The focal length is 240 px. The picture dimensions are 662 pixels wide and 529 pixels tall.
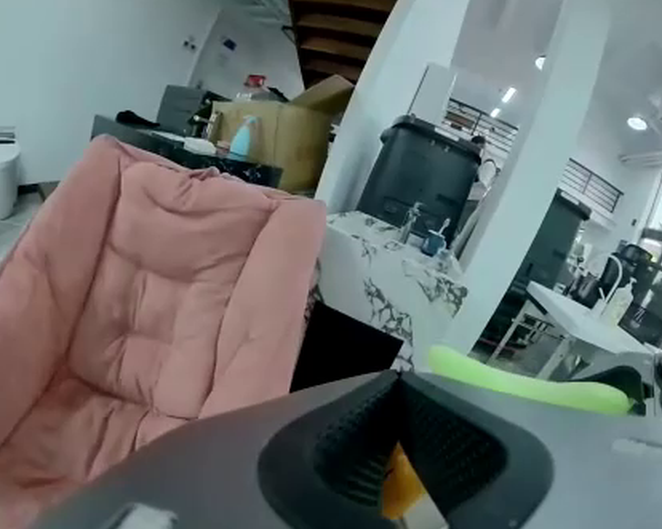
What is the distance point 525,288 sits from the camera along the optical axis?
3.485 ft

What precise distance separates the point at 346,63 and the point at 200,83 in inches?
76.88

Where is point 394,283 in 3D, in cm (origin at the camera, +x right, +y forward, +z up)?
(15.5, 58.5, -4.9)

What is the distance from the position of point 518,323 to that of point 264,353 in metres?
1.255

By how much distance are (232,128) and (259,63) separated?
301.4 centimetres

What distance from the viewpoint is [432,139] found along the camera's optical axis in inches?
40.80

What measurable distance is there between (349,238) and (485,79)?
483.3 centimetres

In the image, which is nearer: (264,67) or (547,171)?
(547,171)

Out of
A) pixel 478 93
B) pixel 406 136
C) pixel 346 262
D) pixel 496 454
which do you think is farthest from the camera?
pixel 478 93

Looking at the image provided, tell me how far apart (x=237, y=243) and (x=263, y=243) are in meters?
0.062

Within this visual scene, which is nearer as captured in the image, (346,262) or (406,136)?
(346,262)

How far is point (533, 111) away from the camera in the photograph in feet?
2.194

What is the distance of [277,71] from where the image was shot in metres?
3.001

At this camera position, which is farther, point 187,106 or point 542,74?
point 187,106

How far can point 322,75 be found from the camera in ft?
8.012

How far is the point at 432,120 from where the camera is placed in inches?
73.54

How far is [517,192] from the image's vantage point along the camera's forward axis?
0.744 metres

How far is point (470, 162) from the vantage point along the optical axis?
3.397ft

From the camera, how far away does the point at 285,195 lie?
0.571 m

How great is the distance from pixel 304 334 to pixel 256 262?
324mm

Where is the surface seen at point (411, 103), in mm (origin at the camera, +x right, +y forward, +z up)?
(658, 1828, 1461)

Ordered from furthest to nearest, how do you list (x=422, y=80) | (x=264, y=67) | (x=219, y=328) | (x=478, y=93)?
(x=478, y=93) → (x=264, y=67) → (x=422, y=80) → (x=219, y=328)

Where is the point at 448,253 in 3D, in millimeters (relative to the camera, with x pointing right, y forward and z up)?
(462, 879, 44)
